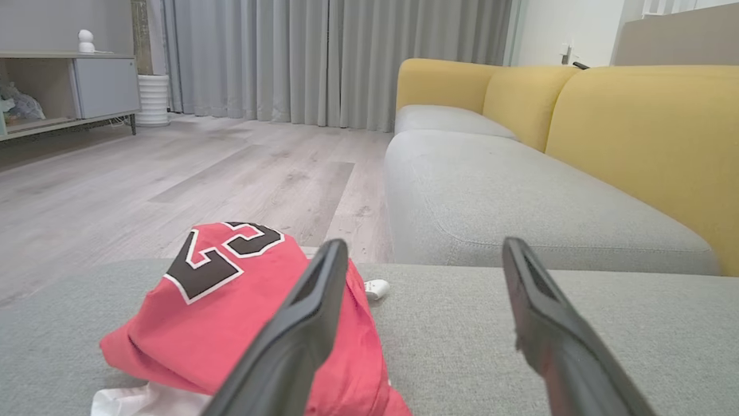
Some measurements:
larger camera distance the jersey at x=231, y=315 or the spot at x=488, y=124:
The spot at x=488, y=124
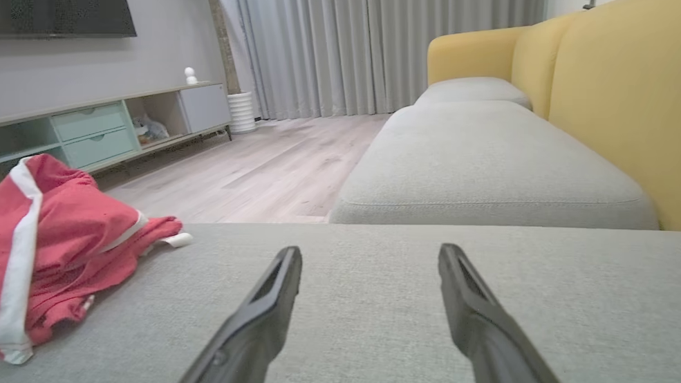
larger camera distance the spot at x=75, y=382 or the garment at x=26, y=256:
The garment at x=26, y=256
